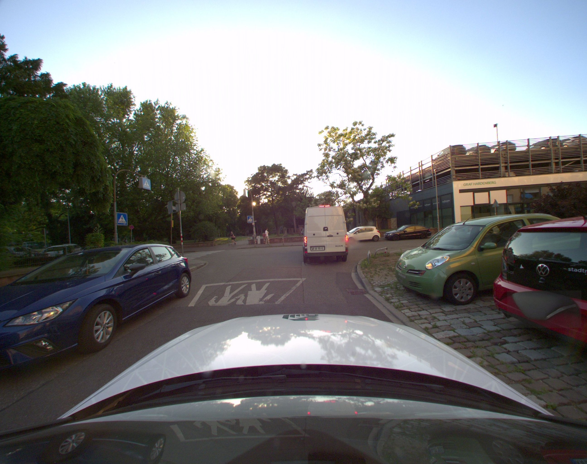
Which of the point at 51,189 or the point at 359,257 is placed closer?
the point at 51,189

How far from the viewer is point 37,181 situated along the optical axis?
5.96 metres

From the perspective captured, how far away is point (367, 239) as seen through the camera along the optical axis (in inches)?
861

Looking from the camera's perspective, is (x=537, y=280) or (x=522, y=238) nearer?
(x=537, y=280)

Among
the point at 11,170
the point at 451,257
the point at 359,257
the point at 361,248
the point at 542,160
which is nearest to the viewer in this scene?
the point at 451,257

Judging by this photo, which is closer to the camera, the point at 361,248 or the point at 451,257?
the point at 451,257

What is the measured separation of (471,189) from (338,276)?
2527 cm

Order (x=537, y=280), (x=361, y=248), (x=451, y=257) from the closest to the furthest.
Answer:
(x=537, y=280), (x=451, y=257), (x=361, y=248)

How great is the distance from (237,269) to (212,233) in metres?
20.4

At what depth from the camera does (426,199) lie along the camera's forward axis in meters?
29.5

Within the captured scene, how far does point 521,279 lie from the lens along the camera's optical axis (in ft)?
8.71

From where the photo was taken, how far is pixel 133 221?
2594 centimetres

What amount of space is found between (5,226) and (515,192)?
56.7m

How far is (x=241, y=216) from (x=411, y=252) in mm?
64041

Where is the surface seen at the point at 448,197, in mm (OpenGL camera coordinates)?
(17422, 3759, -25449)

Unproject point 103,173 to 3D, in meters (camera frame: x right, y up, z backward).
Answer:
(-6.41, 1.86, -7.26)

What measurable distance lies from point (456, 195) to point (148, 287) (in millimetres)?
29117

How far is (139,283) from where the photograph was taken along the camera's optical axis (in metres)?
3.89

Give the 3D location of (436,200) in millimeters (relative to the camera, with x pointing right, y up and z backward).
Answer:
(17357, 3728, -27558)

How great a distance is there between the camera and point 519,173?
24.0 meters

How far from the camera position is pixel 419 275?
14.4 feet

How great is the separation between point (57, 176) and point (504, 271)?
33.9 feet

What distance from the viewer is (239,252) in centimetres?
1863
